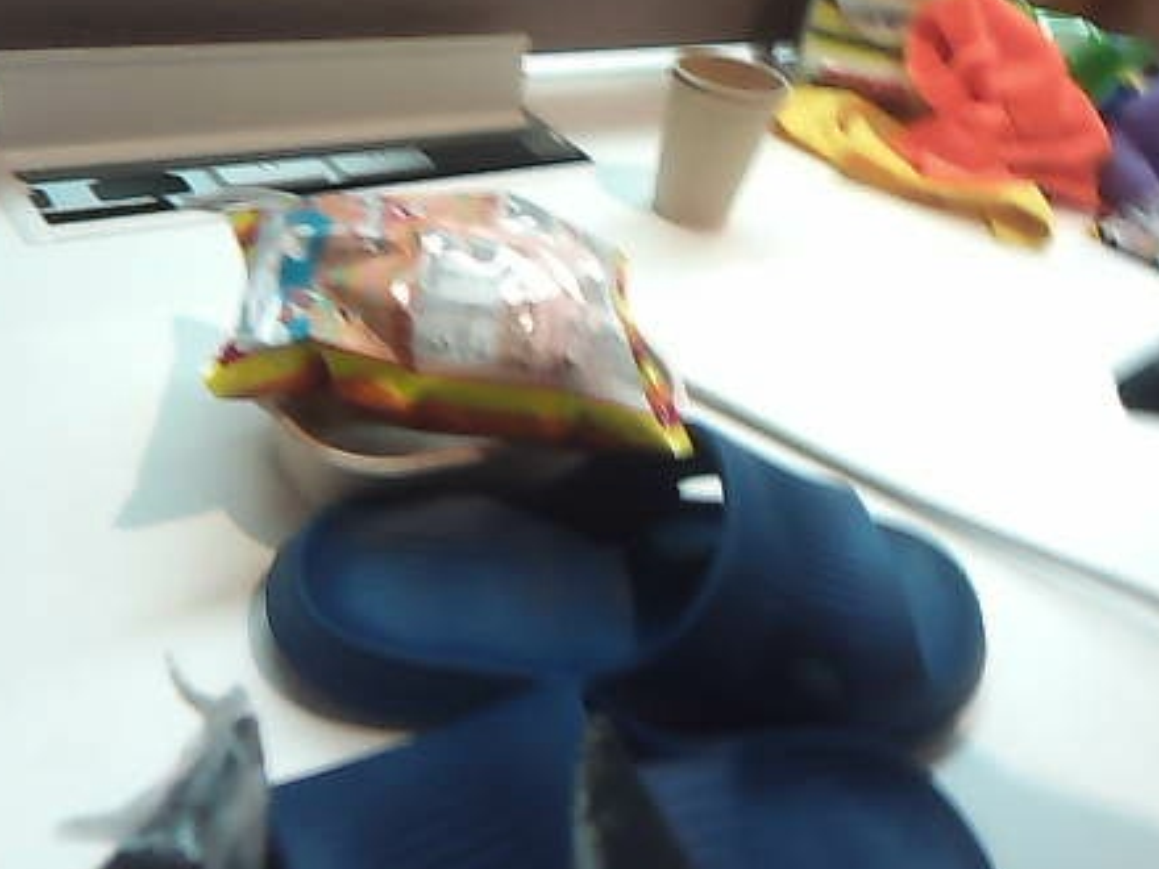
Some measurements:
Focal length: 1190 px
The photo places the paper cup at a depth of 724mm.
The real-world length of the paper cup comes to approximately 113mm.
Measured across, the paper cup comes to 60mm.
